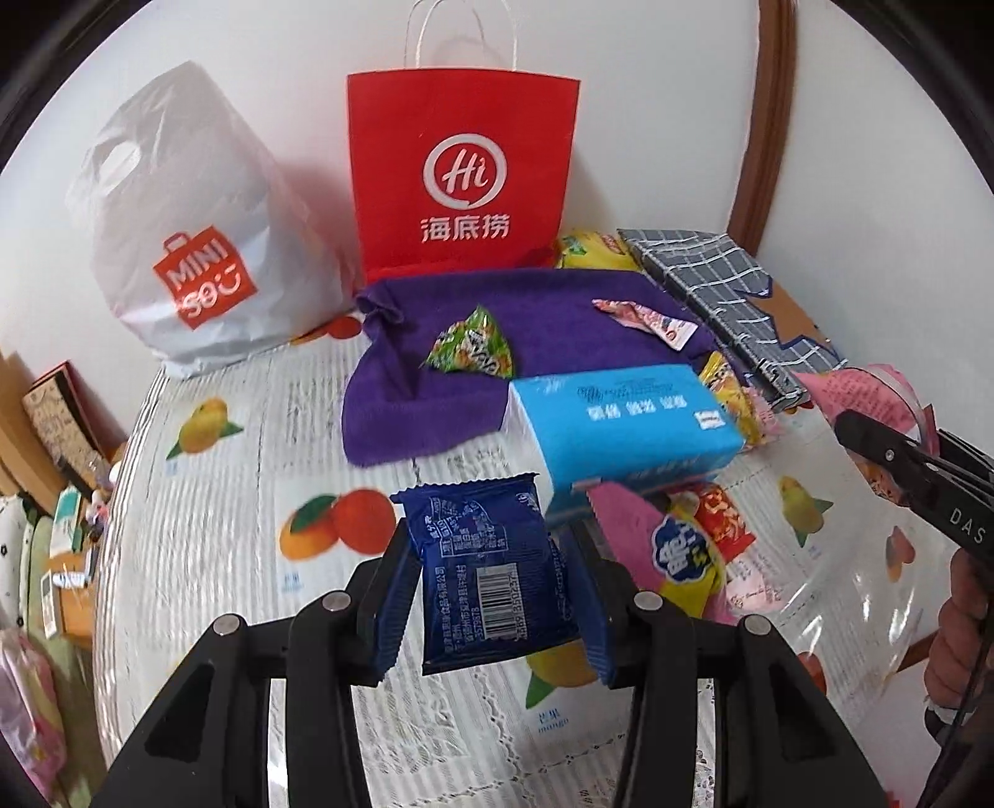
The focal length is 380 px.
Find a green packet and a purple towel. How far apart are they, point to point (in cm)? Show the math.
Green packet: at (471, 343), depth ≈ 30.9 cm
Purple towel: at (402, 408), depth ≈ 25.8 cm
Gap across the image ≈ 7.2 cm
Depth gap = 30.9 − 25.8 = 5.1 cm
Total distance = √(gap across the image² + depth gap²) = √(7.2² + 5.1²) = 8.8 cm
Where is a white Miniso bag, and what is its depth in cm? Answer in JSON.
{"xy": [209, 259], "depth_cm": 25.1}
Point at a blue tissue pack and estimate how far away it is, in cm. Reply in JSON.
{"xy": [650, 427], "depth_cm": 22.7}
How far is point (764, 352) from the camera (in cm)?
34.2
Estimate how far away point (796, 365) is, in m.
0.365
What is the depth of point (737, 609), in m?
0.181
